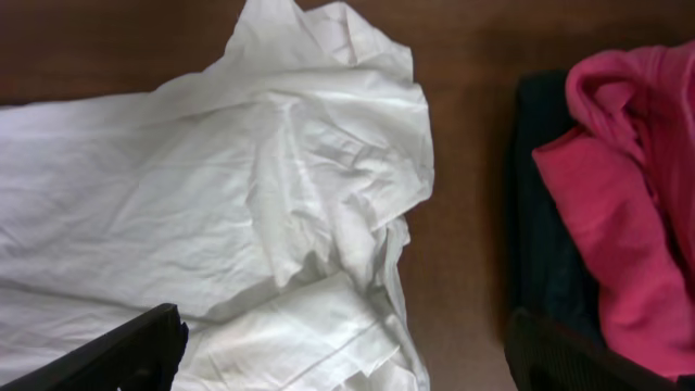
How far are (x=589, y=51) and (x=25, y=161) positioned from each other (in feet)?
1.879

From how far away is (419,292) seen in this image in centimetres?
30.5

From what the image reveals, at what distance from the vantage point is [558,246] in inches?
9.75

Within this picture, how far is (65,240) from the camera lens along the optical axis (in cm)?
33.5

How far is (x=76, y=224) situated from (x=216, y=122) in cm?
16.7

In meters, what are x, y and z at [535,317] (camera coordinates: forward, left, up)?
(0.084, -0.046, -0.030)

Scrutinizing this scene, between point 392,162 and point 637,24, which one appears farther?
point 637,24

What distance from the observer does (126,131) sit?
356 mm

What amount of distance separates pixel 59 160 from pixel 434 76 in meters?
0.387

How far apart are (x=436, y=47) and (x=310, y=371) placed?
318 millimetres

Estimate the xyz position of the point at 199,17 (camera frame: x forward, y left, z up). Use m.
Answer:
(0.379, 0.157, 0.191)

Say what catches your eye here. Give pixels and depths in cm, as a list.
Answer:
- red garment (630,218): 22.2 cm
- dark garment (543,250): 25.0 cm
- crumpled shirt (273,196): 32.6 cm

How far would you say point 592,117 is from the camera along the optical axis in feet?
0.765

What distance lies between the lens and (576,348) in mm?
69

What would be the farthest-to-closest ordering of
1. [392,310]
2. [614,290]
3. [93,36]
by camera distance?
[93,36] > [392,310] > [614,290]

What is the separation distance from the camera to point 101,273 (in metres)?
0.325

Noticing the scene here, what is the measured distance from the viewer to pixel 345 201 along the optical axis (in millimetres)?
294

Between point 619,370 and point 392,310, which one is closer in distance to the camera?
point 619,370
